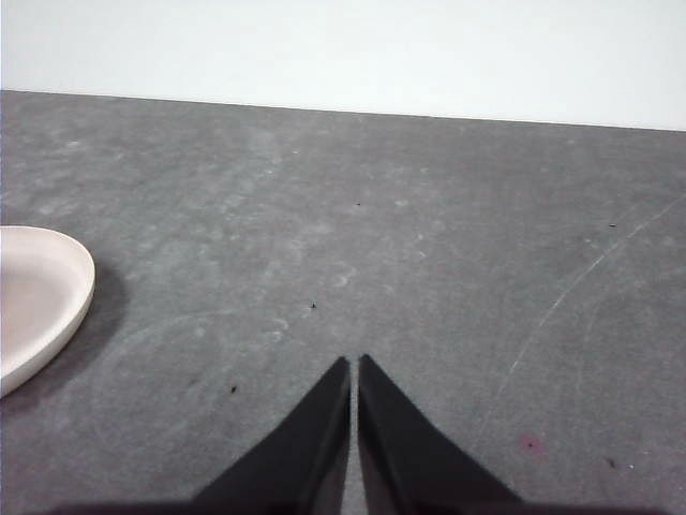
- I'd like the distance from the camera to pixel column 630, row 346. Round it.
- roughly 30 centimeters
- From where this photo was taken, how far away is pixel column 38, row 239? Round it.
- roughly 36 centimeters
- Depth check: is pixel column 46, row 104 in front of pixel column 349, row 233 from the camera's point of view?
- no
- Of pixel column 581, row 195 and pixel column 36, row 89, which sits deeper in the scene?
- pixel column 36, row 89
